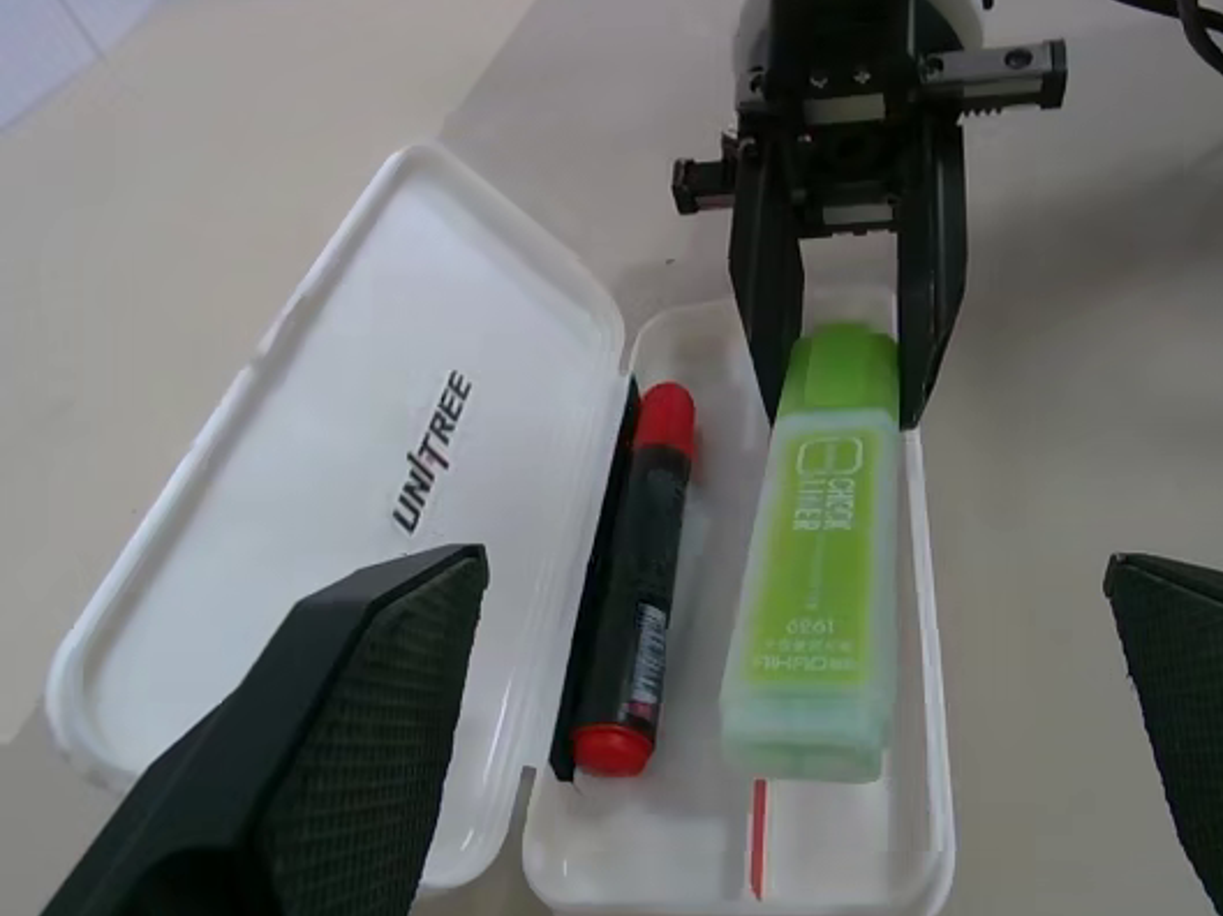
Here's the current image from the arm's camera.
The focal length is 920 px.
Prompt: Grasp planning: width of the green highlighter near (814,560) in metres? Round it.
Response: 0.03 m

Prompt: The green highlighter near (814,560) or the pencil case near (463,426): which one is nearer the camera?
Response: the green highlighter

